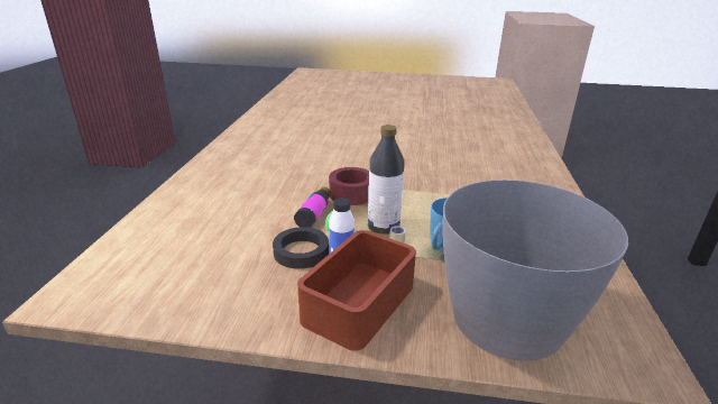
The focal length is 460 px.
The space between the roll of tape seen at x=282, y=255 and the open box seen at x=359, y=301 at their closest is 0.057 m.
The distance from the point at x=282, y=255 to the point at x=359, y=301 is 0.177 m.
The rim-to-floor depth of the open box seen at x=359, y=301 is 0.067 m.
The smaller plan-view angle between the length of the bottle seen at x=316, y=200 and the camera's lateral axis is 74°.
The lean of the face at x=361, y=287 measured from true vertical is 90°.
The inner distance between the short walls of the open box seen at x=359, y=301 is 0.175 m.
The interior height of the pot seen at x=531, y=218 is 0.185 m.
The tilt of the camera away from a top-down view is 61°.
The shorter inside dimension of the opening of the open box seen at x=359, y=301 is 0.102 m.
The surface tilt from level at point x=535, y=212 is 81°.
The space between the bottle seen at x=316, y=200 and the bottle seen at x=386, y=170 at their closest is 0.101 m.
